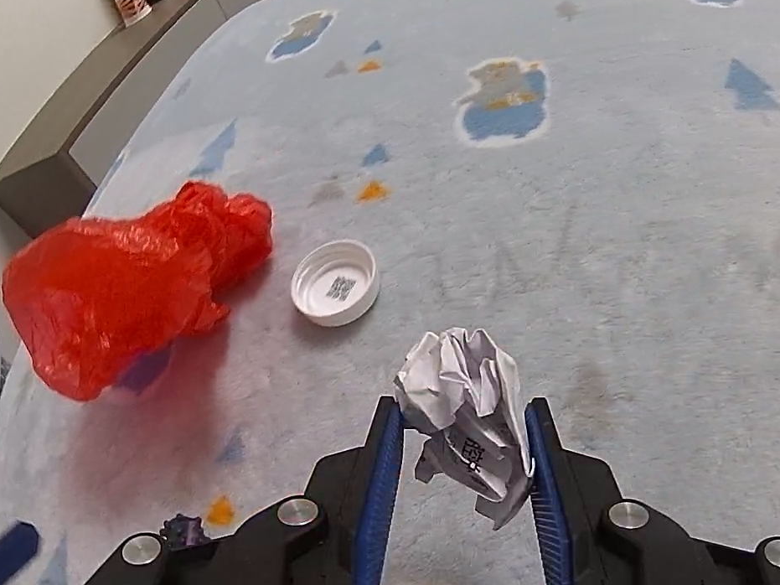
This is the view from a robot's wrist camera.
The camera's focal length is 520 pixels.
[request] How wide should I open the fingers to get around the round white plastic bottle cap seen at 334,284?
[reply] About 41mm.
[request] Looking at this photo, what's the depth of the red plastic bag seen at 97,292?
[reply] About 150mm.
